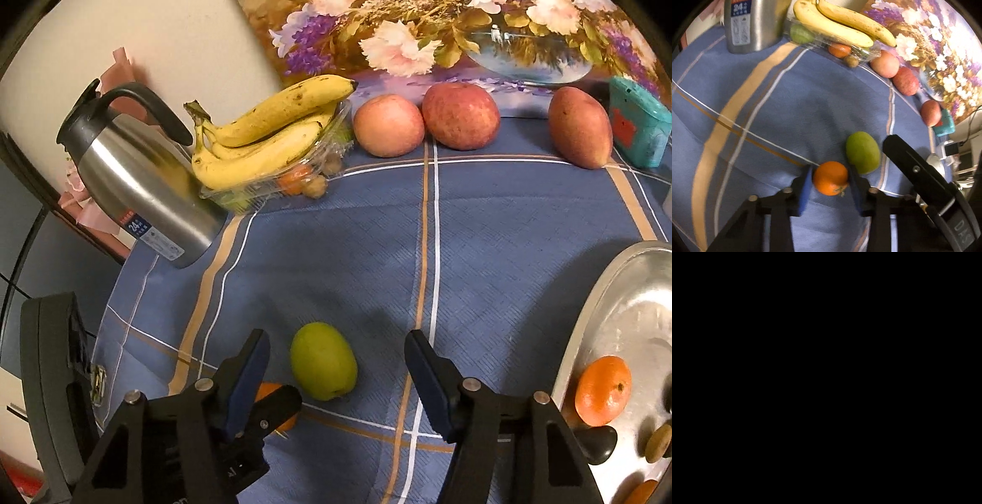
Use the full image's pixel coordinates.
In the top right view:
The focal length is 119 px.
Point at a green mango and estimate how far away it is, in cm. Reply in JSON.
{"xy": [863, 153], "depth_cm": 12.1}
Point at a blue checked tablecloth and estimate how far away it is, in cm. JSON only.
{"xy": [792, 108], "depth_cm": 13.5}
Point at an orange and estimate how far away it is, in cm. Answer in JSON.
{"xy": [830, 178], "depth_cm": 10.4}
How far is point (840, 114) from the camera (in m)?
0.158
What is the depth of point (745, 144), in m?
0.105
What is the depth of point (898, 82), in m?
0.234
